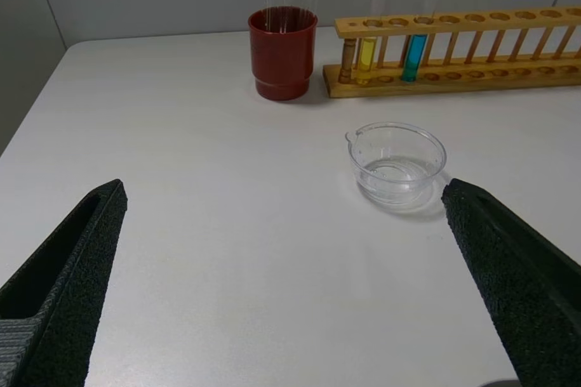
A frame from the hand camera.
How long do you think the red cup is?
a. 6.9 centimetres
b. 11.3 centimetres
c. 4.2 centimetres
d. 18.4 centimetres
Answer: b
4.6 centimetres of clearance, enough for the red cup?
a. Yes
b. No
Answer: b
